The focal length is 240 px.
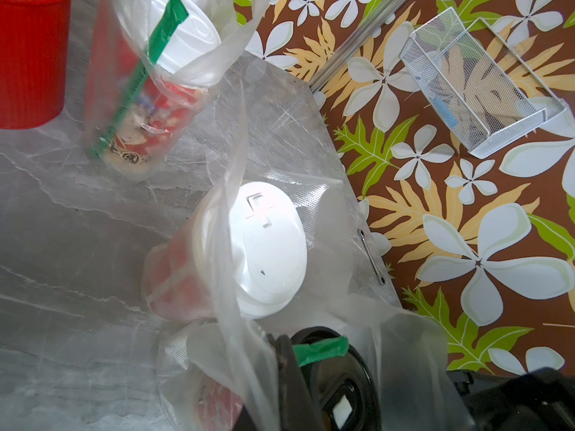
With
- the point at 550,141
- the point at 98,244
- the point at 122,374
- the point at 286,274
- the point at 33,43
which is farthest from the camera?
the point at 550,141

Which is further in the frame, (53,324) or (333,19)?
(333,19)

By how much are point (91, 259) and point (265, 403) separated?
260 millimetres

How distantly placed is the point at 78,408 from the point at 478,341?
74.2cm

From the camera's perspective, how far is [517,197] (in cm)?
53.3

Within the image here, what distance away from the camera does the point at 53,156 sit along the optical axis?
24.6cm

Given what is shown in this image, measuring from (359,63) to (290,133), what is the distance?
1.175ft

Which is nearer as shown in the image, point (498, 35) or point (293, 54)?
point (498, 35)

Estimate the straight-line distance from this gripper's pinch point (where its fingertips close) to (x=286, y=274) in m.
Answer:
0.065

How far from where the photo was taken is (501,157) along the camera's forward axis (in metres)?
0.547

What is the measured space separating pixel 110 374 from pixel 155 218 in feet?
0.512

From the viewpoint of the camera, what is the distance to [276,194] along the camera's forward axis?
17.7 centimetres

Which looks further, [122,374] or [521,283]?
[521,283]

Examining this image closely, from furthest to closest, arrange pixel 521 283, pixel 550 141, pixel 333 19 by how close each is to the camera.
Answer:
pixel 333 19, pixel 521 283, pixel 550 141

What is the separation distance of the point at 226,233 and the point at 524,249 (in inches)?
26.07

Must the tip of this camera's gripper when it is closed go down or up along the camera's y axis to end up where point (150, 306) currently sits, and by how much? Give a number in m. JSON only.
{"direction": "down", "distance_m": 0.040}

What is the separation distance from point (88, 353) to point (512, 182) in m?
0.753

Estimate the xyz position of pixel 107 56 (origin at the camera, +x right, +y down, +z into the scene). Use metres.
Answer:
(-0.148, -0.123, 0.190)

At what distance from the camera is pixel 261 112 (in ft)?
1.815

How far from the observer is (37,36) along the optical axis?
180 millimetres

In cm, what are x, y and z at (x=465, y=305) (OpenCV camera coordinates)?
(42.2, 20.0, 60.3)

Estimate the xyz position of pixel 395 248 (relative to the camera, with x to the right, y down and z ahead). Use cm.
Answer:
(30.3, 8.7, 70.8)

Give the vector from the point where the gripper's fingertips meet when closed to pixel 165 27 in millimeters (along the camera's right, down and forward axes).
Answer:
(-75, -165, 58)

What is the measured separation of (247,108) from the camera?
0.521 metres

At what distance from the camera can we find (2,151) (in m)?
0.219

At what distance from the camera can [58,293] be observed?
8.29 inches

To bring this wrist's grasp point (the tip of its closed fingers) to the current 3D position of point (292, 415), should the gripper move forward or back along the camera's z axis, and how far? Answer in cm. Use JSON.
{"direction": "back", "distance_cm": 3.5}
